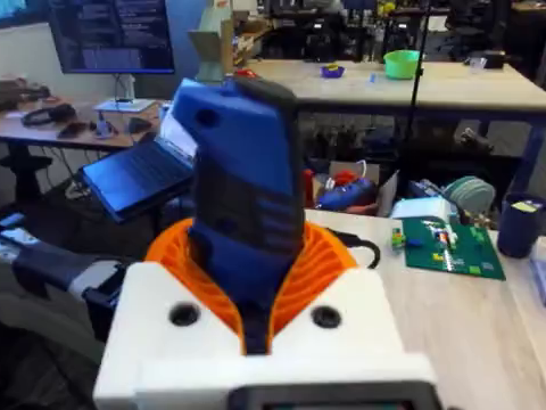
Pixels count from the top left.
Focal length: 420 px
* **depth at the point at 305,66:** 2.65 m
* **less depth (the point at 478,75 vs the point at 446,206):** the point at 446,206
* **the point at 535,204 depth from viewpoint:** 0.74 m
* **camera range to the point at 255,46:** 3.27 m
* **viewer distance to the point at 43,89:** 2.16 m
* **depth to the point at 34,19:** 2.44 m
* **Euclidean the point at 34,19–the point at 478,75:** 2.60 m
